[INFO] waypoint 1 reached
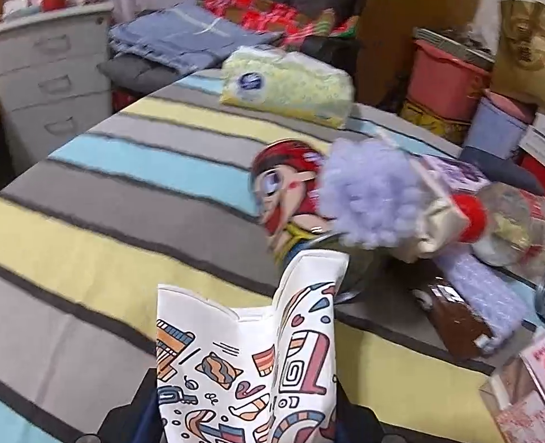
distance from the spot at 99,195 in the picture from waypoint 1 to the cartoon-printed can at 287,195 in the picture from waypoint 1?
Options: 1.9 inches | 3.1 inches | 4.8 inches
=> 4.8 inches
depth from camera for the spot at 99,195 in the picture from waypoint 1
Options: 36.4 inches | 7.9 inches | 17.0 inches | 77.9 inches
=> 7.9 inches
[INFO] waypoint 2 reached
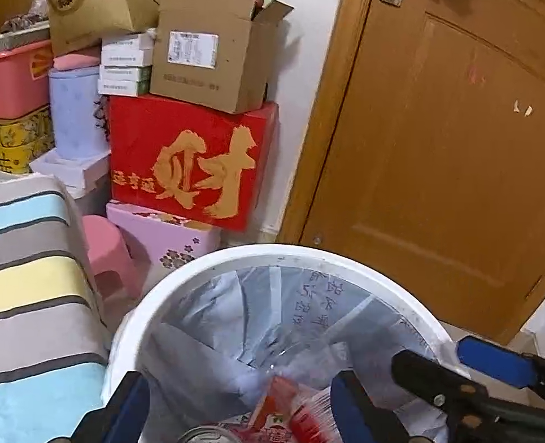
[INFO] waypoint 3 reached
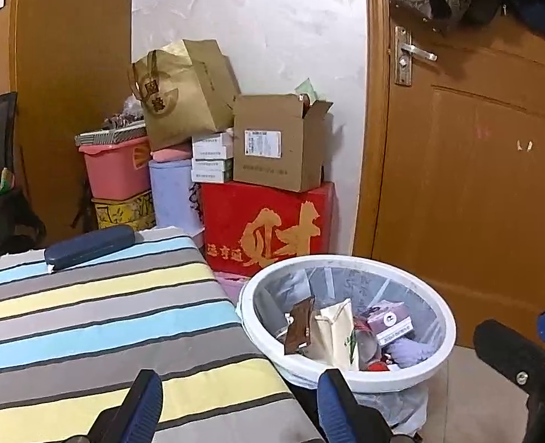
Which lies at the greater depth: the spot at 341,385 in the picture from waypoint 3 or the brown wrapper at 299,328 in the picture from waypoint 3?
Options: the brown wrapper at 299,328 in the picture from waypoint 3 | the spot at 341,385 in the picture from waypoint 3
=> the brown wrapper at 299,328 in the picture from waypoint 3
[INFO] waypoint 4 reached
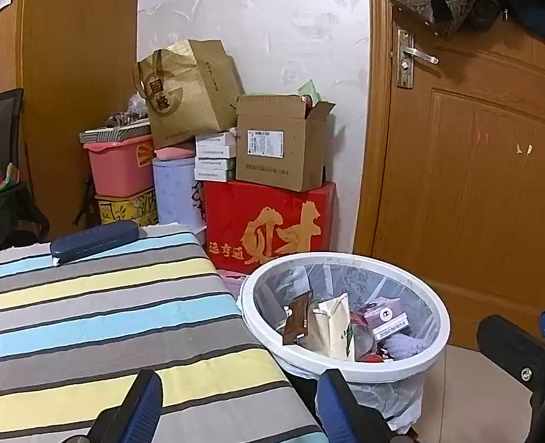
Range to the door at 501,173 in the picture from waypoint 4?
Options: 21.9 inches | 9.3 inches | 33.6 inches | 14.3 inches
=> 33.6 inches
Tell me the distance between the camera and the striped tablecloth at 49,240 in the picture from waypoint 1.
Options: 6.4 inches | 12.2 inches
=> 6.4 inches
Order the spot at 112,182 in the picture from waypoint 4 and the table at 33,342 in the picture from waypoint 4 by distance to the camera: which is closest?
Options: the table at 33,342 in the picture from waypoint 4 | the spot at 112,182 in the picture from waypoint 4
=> the table at 33,342 in the picture from waypoint 4
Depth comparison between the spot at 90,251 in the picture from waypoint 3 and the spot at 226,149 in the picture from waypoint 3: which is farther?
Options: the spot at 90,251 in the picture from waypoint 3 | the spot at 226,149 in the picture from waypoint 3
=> the spot at 226,149 in the picture from waypoint 3
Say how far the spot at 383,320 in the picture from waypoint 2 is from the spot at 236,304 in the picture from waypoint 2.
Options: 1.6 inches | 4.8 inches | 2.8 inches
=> 4.8 inches
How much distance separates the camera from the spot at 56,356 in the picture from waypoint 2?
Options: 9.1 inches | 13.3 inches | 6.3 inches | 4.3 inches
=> 6.3 inches
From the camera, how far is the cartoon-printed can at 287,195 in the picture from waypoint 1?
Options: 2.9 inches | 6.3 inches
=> 6.3 inches
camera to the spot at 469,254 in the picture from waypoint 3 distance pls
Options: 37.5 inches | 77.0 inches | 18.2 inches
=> 37.5 inches
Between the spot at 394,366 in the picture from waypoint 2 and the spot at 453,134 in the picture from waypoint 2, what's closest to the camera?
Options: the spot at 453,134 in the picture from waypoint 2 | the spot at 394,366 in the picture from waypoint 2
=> the spot at 394,366 in the picture from waypoint 2
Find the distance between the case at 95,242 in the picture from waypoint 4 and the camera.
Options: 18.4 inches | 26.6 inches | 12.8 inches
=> 18.4 inches
